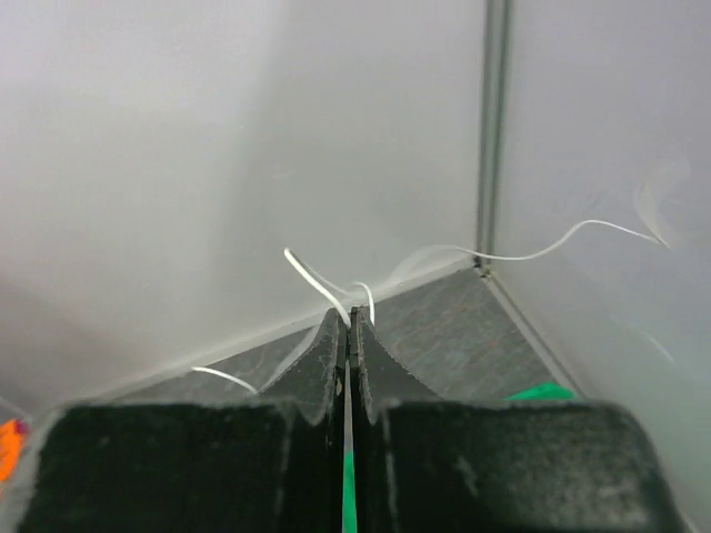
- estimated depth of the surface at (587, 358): 0.644m
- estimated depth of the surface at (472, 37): 0.587m
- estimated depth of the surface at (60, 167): 0.530m
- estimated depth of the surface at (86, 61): 0.468m
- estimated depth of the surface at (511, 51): 0.570m
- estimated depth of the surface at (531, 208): 0.654m
